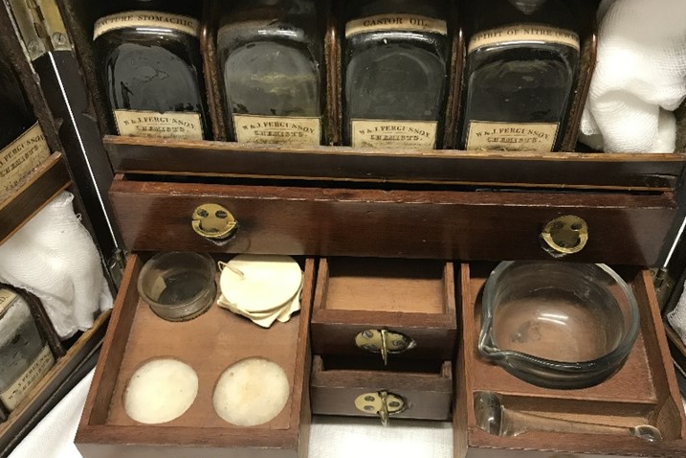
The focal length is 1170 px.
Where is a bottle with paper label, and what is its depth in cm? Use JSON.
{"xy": [396, 60], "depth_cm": 47.6}
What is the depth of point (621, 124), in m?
0.49
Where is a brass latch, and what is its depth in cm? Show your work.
Location: (384, 342)
Edge pixels: (354, 339), (415, 345)
Apparent size = √((415 − 354)² + (345 − 339)²) = 61 px
Physical size ≈ 2.7 cm
Distance from the camera = focal length × physical size ÷ apparent size = 1170 × 2.7 ÷ 61 = 51.8 cm
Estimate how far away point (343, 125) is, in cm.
49.9
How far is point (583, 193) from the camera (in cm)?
51.0
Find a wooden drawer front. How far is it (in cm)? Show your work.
Location: (390, 219)
Edge pixels: (115, 212), (666, 227)
Apparent size = √((666 − 115)² + (227 − 212)²) = 551 px
Physical size ≈ 24.4 cm
Distance from the camera = focal length × physical size ÷ apparent size = 1170 × 24.4 ÷ 551 = 51.8 cm
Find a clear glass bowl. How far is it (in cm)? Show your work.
Location: (558, 321)
Edge pixels: (483, 313), (636, 331)
Apparent size = √((636 − 483)² + (331 − 313)²) = 154 px
Physical size ≈ 7.2 cm
Distance from the camera = focal length × physical size ÷ apparent size = 1170 × 7.2 ÷ 154 = 54.7 cm
